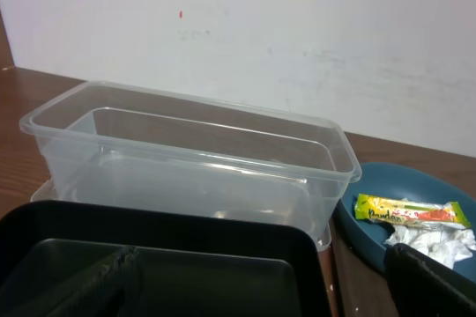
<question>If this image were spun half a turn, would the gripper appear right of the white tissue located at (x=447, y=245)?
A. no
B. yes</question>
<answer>B</answer>
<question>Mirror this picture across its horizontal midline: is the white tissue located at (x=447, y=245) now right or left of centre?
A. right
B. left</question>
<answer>A</answer>
